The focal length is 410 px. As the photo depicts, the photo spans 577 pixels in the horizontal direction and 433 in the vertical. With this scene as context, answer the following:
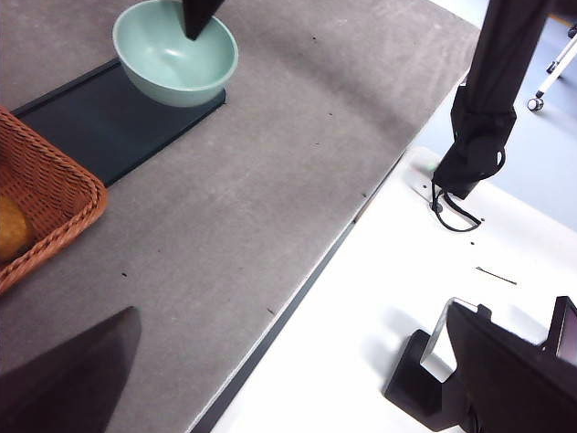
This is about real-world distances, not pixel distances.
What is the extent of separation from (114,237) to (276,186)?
0.670ft

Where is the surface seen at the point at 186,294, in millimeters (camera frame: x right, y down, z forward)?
(-107, 82, 438)

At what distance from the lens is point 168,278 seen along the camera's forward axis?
444mm

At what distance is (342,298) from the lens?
47.1cm

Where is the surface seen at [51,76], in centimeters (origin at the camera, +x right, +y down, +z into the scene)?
(-32.5, -19.2, 57.7)

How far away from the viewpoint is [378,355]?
0.440 meters

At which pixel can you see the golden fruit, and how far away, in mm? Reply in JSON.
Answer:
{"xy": [10, 229], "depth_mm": 387}

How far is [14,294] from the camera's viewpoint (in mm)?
404

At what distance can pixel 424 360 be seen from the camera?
13.31 inches

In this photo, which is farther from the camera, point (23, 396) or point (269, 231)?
point (269, 231)

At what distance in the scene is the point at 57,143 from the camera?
0.511 m

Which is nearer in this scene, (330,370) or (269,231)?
(330,370)

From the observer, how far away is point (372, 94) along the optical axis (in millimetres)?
705

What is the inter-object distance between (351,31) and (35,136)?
600 millimetres

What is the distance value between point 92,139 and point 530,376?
548 mm

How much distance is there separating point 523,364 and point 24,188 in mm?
508

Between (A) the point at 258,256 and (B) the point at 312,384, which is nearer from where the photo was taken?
(B) the point at 312,384

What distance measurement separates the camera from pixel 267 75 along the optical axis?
676mm
